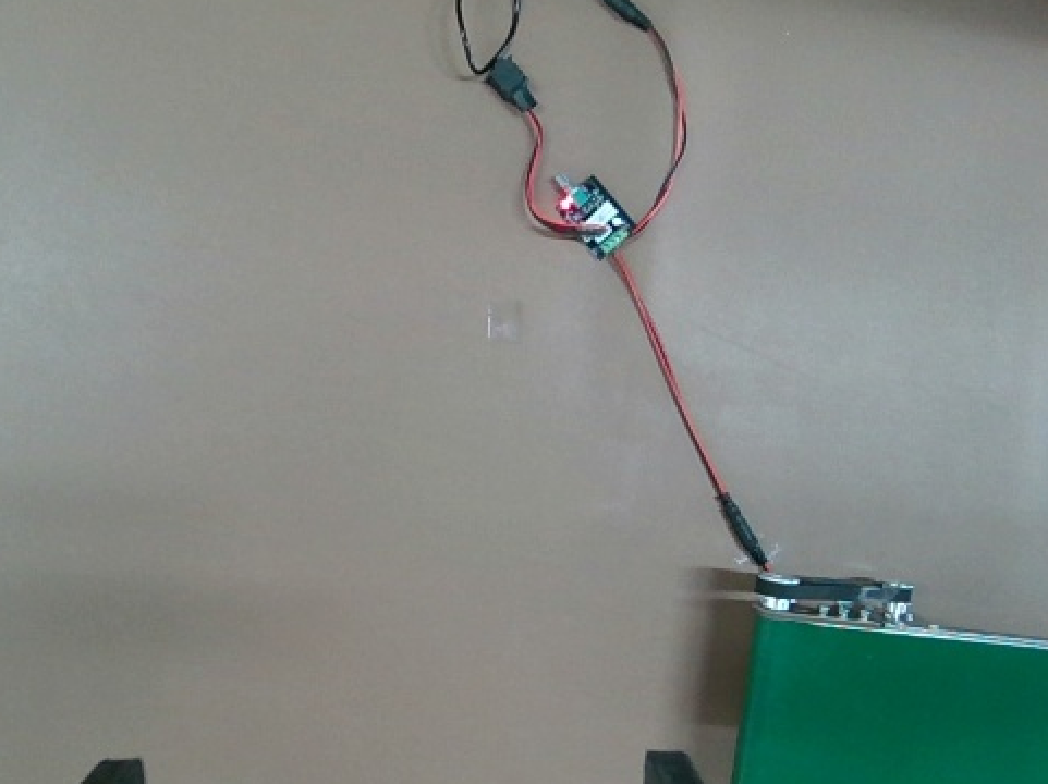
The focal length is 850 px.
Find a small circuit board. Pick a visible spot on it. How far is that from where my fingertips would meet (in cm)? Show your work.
Where the fingertips would meet: pixel (400, 775), depth ≈ 16.4 cm
Small circuit board: pixel (589, 207), depth ≈ 58.7 cm
Forward = object depth - fingertip depth = 58.7 - 16.4 = 42.3 cm
Right of the fingertips ≈ 10.5 cm
Down from the fingertips ≈ -23.5 cm
Straight-line distance = sqrt(forward^2 + right^2 + down^2) = sqrt(42.3^2 + 10.5^2 + (-23.5)^2) = 49.5 cm
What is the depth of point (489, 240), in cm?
59.3
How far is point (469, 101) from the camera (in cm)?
58.5
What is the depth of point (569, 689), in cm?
62.1
